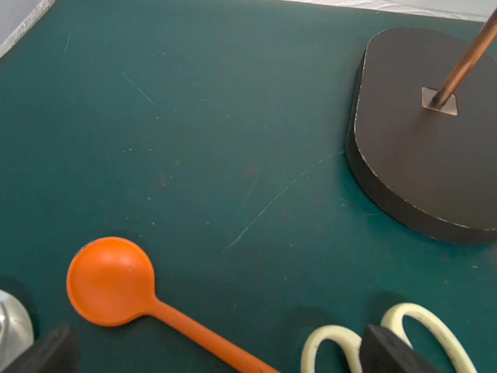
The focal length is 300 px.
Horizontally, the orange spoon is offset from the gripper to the left.
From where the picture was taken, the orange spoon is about 15 centimetres away.
